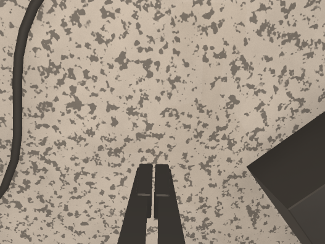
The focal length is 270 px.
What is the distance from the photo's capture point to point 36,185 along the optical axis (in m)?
0.236

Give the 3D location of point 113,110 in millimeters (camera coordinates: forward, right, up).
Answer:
(226, -41, 9)

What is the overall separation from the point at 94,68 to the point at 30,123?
0.071 metres

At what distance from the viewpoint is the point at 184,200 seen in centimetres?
25.8

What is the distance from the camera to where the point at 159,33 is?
21.4 cm

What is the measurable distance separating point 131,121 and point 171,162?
53 millimetres

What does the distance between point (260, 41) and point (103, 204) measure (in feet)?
0.659

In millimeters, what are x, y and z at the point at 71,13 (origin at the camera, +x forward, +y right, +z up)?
(202, -69, 82)

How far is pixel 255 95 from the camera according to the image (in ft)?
0.780

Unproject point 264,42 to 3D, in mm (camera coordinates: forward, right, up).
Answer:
(226, 84, 66)

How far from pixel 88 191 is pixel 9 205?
0.072m

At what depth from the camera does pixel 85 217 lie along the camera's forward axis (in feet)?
0.823

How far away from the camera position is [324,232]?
0.198 meters

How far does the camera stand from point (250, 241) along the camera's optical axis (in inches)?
11.08

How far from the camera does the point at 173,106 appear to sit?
23.1 centimetres

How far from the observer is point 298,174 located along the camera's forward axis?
0.208 meters
